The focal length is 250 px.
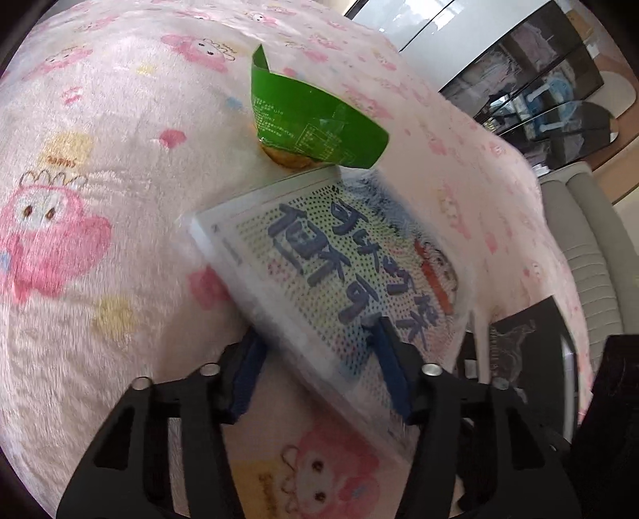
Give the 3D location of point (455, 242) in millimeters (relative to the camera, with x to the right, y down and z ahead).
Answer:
(165, -22, 262)

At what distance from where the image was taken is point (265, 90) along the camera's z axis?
10.7 cm

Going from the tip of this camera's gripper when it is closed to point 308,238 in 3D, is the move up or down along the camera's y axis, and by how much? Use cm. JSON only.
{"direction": "up", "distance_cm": 4.6}

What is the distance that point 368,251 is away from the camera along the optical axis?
0.139m

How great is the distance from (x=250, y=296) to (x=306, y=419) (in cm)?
6.4

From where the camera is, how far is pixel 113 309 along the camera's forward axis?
0.219ft

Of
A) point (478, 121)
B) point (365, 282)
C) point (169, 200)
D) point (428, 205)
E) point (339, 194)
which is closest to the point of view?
point (169, 200)

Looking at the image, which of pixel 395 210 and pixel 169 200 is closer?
pixel 169 200

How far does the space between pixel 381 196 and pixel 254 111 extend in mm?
110

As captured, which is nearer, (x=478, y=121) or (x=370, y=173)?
(x=370, y=173)

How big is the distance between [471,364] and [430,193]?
0.653 ft

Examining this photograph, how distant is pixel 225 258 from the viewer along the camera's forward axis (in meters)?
0.095

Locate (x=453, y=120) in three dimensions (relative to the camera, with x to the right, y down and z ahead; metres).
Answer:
(0.510, -0.525, 0.708)

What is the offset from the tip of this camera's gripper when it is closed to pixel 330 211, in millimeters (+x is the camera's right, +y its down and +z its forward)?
(7, -63, 11)

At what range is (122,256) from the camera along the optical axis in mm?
75

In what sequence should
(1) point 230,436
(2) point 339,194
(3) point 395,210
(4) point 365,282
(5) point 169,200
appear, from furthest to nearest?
(3) point 395,210 → (2) point 339,194 → (4) point 365,282 → (5) point 169,200 → (1) point 230,436

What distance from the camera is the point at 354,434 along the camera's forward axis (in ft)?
0.347

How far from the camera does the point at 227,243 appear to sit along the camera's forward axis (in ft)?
0.325

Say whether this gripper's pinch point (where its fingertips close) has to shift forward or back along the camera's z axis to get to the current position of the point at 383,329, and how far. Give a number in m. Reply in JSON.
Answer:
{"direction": "back", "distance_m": 0.027}

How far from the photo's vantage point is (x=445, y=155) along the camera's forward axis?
37.3 centimetres

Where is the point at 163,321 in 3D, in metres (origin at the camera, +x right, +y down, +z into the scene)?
(-0.059, 0.023, 0.078)

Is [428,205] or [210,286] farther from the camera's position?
[428,205]

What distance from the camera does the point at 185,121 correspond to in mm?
116

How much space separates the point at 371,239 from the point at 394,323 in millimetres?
52

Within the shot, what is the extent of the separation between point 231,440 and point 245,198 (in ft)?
0.366

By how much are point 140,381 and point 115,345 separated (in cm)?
1.7

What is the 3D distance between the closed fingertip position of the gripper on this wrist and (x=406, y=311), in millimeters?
51
